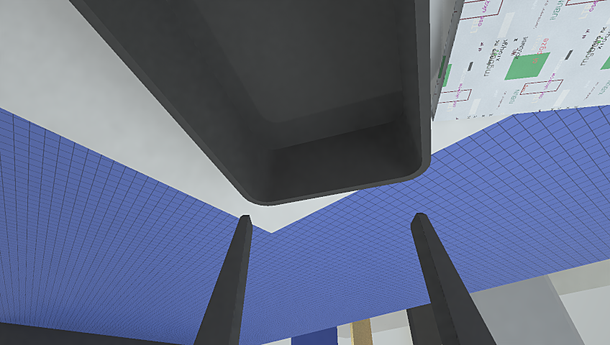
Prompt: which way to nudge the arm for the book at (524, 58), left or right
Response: Right.

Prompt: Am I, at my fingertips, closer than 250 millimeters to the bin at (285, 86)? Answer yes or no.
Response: Yes.

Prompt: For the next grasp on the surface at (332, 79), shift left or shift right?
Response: Right.

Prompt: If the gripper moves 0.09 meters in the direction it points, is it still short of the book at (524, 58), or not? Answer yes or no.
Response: Yes.

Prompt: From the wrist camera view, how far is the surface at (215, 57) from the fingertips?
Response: ~15.7 centimeters.

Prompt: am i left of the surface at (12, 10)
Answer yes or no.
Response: No.

